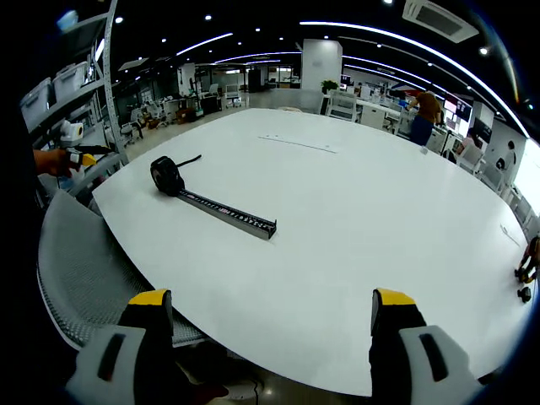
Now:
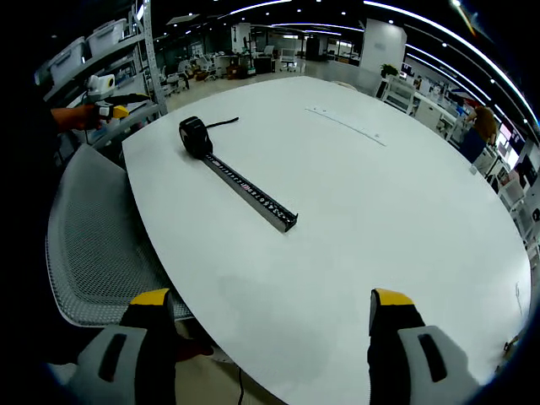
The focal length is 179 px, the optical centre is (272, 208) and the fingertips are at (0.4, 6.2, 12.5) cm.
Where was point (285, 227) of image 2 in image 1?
[267, 235]
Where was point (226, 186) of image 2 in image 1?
[204, 213]
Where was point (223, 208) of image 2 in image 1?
[206, 232]
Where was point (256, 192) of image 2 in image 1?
[235, 212]
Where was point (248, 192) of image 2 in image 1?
[227, 214]
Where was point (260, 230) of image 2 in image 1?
[243, 243]
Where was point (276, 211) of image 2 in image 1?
[256, 223]
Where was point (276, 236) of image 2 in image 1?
[260, 245]
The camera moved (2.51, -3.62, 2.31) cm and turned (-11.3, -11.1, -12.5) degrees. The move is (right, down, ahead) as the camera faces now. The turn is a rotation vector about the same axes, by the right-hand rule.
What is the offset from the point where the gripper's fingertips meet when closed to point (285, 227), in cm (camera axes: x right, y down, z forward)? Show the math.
Match in image 1: (267, 235)
Lens distortion: small
Corrected for the turn = (267, 235) rotated by (11.3, 11.1, 12.5) degrees = (300, 202)
Shift in y = 202 - 227 = -25 px
Pixels from centre = 202 - 208 = -6 px
Depth = (focal length * move down - pixels from centre * move ahead) / shift = (179 * (-3.62) - (-6) * 2.31) / (-25) = (-647.98 - (-13.86)) / (-25) = -634.12 / (-25) = 25.4 cm
Right of the camera = (x - centre x) * depth / focal length = (285 - 272) * 25.4 / 179 = 1.8 cm
Down from the camera = (y - centre y) * depth / focal length = (227 - 208) * 25.4 / 179 = 2.7 cm
From the fingertips = (right, down, depth) - fingertips = (1.8, 2.7, 25.4) - (0.4, 6.2, 12.5) = (1.4, -3.5, 12.9) cm
Between the fingers? no
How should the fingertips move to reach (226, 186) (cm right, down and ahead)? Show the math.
Match in image 1: (204, 213)
Lens distortion: too large to triangulate
Depth by eye ≈ 31.3 cm
Right of the camera ≈ -8.3 cm
Down from the camera ≈ -4.0 cm
From the fingertips = (right, down, depth) - fingertips = (-8.3, -4.0, 31.3) - (0.4, 6.2, 12.5) = (-8.7, -10.2, 18.8) cm
Between the fingers? no
